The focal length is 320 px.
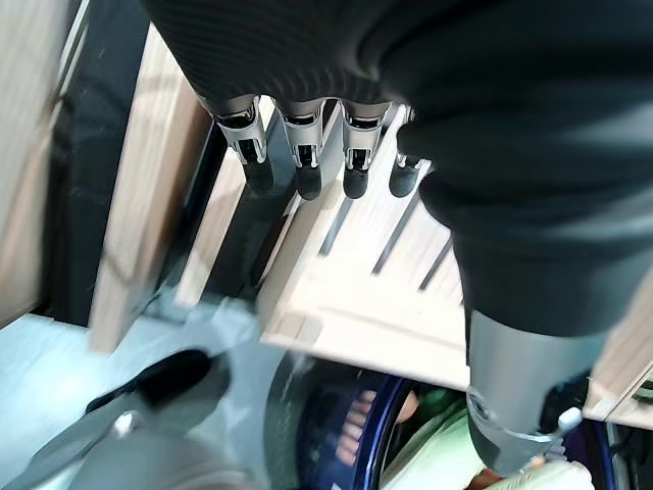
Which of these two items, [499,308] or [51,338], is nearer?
[499,308]

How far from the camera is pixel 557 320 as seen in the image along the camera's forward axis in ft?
0.199

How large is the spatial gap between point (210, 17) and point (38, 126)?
6.55 inches

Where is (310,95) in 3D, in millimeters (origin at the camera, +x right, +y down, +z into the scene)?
(-6, -45, 85)

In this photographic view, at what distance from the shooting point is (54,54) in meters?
0.158

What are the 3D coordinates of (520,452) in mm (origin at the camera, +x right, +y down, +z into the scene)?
(52, 52, 89)

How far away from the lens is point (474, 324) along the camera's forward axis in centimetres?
7.5

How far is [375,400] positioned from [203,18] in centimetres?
46.5

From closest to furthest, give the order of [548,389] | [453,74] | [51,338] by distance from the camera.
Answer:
[453,74] < [548,389] < [51,338]

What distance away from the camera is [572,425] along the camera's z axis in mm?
80

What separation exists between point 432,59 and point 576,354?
0.063 meters

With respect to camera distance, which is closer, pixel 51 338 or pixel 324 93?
pixel 324 93

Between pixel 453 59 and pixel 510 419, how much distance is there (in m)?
0.083

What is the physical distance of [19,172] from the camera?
0.167 m

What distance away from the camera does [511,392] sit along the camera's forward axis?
0.255ft

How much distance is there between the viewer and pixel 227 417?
0.635 m

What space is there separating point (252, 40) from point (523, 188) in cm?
6.1

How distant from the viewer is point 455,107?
5.1 cm

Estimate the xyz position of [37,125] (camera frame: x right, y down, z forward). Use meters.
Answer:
(-0.153, -0.072, 0.164)

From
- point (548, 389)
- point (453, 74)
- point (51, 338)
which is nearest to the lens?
point (453, 74)

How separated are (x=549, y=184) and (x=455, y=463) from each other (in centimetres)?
54.5

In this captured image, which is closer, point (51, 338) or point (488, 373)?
point (488, 373)

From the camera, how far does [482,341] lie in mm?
76
